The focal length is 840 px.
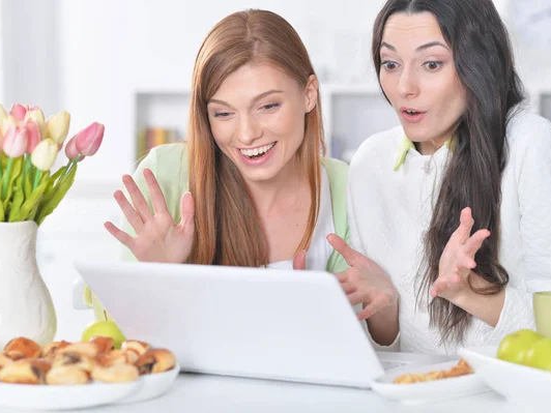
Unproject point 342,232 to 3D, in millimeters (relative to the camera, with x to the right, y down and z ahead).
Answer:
(169, 65, 2124)

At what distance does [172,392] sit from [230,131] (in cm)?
80

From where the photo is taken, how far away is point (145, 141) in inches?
178

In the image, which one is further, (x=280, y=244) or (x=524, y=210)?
(x=280, y=244)

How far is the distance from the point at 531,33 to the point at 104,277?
3.19 metres

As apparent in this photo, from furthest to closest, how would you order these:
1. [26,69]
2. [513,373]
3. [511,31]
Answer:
[26,69] → [511,31] → [513,373]

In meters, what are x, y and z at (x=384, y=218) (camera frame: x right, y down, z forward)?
(0.26, 0.03, 2.00)

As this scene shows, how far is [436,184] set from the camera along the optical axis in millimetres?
1897

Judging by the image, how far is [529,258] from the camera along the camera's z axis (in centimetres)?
180

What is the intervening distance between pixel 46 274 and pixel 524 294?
2805 millimetres

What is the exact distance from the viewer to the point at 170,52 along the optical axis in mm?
4605

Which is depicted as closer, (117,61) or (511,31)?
(511,31)

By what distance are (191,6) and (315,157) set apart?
8.75 ft

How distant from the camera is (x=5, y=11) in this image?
14.6 feet

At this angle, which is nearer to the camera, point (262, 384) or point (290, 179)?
point (262, 384)

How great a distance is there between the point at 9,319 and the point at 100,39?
354 centimetres

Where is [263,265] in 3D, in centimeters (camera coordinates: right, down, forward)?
(-3, 15, 209)

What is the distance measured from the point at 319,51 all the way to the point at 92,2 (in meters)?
1.32

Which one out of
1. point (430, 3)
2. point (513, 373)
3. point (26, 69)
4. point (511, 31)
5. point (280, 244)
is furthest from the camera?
point (26, 69)

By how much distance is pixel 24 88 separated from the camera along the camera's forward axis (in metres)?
4.61

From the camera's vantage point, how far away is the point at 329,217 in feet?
7.07

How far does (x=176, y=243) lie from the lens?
5.80 feet

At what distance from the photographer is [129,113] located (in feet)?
15.1
